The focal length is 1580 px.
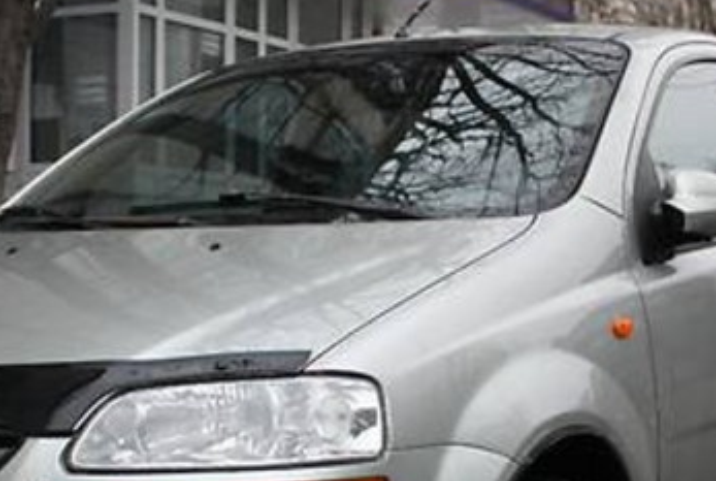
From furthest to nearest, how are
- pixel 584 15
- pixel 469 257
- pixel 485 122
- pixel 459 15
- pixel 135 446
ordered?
pixel 584 15, pixel 459 15, pixel 485 122, pixel 469 257, pixel 135 446

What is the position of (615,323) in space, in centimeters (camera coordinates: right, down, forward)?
(58, 19, 358)

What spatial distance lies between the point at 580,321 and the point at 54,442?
48.5 inches

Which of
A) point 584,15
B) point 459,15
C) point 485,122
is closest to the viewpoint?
point 485,122

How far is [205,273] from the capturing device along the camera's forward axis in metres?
3.34

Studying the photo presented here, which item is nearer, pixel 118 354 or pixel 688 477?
pixel 118 354

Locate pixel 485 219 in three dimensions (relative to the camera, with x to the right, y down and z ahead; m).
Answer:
(0.29, -0.05, 3.58)

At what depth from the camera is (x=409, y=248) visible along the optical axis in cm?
339

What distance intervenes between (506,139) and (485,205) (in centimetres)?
30

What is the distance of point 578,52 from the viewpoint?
4.28m

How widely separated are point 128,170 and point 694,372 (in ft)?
5.27

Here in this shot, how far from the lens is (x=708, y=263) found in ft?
13.4

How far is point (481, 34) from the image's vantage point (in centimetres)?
450

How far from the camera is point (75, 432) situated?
9.26ft

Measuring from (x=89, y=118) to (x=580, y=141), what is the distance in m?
9.34

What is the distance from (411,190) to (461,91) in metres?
0.47

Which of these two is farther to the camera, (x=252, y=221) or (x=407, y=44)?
(x=407, y=44)

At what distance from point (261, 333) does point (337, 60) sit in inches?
66.1

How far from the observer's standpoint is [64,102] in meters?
12.9

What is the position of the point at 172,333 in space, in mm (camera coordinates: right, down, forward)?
(-352, 176, 2991)

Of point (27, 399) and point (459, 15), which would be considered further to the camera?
point (459, 15)

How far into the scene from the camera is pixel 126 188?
423cm

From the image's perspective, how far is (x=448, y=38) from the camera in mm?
4513
